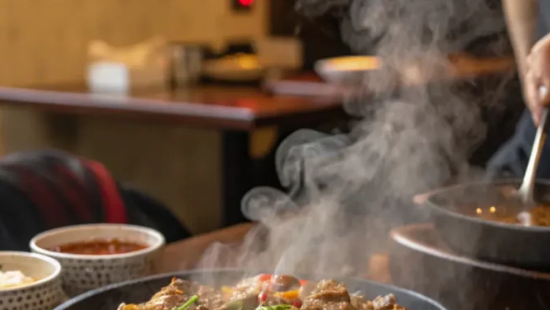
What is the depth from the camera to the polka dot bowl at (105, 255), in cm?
126.9
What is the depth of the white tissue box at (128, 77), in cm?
259.3
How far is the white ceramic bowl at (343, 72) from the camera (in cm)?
263.6
